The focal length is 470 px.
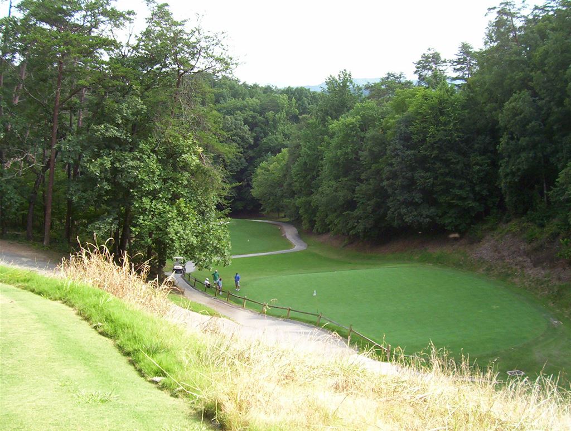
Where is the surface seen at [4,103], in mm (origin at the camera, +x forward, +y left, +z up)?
(26438, 15883, 6341)

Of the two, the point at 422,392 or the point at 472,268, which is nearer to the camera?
the point at 422,392

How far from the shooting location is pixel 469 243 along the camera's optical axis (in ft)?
126

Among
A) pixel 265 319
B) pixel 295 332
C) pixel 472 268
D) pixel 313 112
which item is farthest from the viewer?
pixel 313 112

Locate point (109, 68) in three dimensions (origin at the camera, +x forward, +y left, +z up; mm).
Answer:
(23781, 8953, 7463)

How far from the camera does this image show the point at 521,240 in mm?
34000

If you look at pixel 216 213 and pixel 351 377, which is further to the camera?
pixel 216 213

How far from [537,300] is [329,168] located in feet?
93.3

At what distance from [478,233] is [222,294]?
22008mm

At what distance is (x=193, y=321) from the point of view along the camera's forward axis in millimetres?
10219

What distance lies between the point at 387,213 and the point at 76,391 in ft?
135

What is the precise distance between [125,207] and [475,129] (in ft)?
98.8

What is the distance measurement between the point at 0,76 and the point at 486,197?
36.4 m

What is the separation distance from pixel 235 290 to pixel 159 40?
50.2 ft

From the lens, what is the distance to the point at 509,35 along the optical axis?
121 feet

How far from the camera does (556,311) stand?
24828 mm

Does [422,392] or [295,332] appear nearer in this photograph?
[422,392]

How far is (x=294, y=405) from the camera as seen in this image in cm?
523

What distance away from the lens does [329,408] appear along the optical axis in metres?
5.26

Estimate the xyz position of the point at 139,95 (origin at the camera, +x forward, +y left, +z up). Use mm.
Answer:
(24453, 7630, 6273)

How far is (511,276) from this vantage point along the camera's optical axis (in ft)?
102

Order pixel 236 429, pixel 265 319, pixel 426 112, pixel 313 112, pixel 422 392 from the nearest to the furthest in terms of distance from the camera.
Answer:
pixel 236 429 → pixel 422 392 → pixel 265 319 → pixel 426 112 → pixel 313 112

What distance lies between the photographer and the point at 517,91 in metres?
33.7
